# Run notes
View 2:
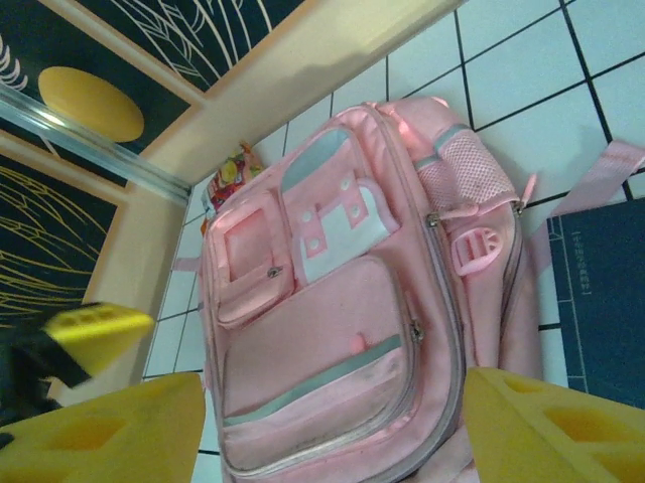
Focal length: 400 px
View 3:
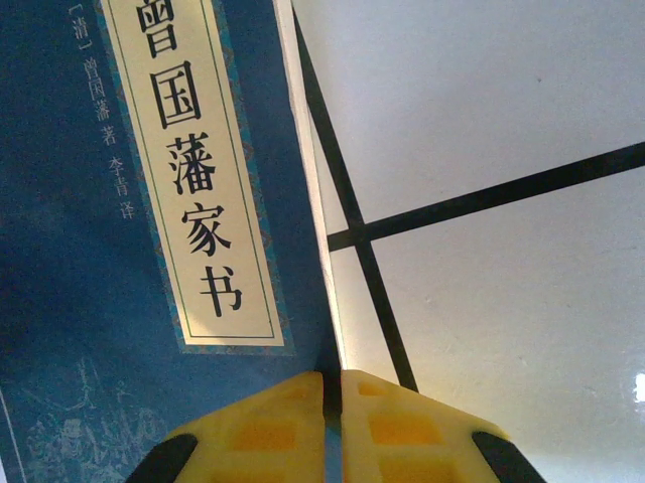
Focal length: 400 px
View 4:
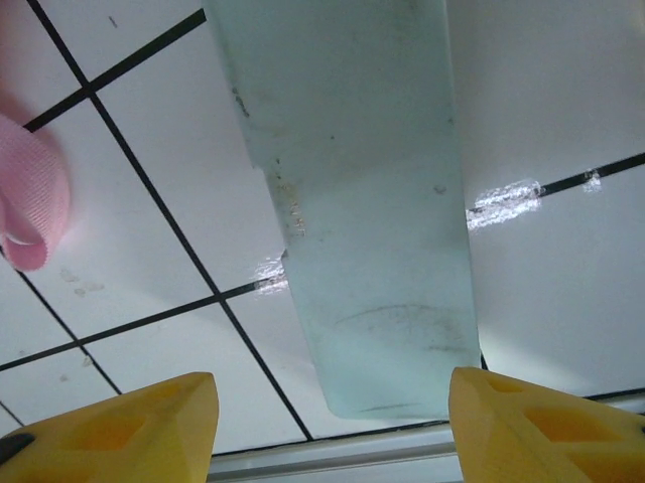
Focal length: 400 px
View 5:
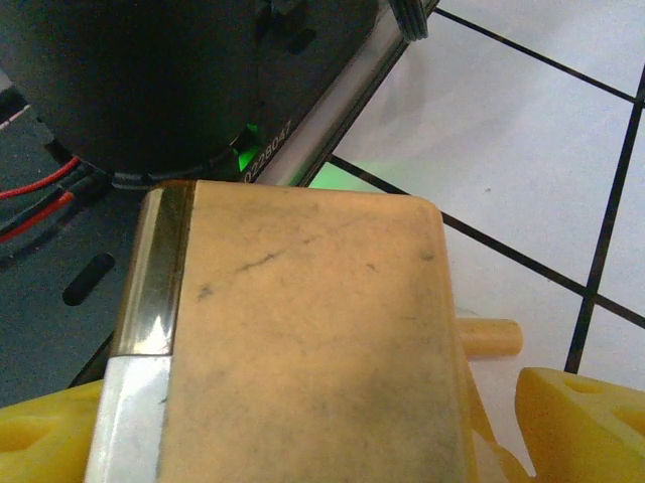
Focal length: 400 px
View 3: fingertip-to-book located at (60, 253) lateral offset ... left by 7.4 centimeters
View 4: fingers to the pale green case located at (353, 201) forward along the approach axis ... 5.4 centimeters
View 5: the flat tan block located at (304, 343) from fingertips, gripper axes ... left by 0.5 centimeters, up by 2.8 centimeters, back by 1.6 centimeters
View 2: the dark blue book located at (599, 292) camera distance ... 24.4 centimeters
